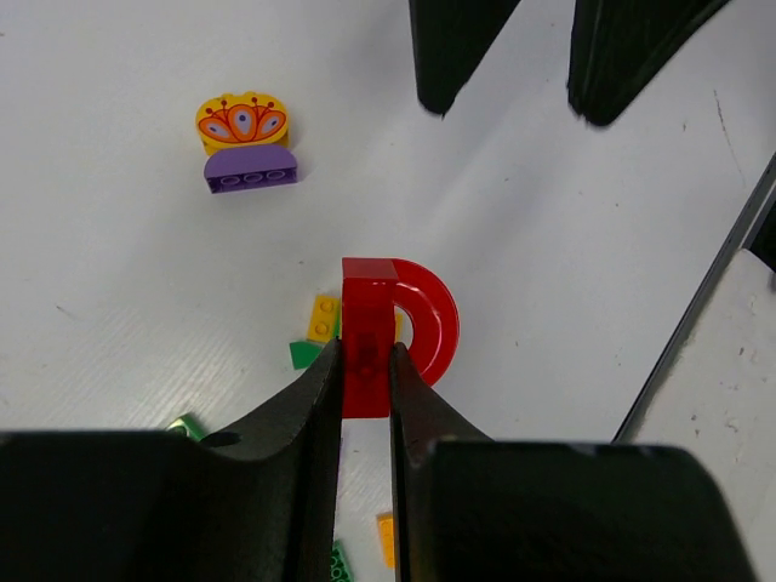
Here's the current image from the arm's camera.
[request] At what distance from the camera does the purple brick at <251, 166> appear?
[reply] around 32.6 cm
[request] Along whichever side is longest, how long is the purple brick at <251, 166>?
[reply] around 6.2 cm
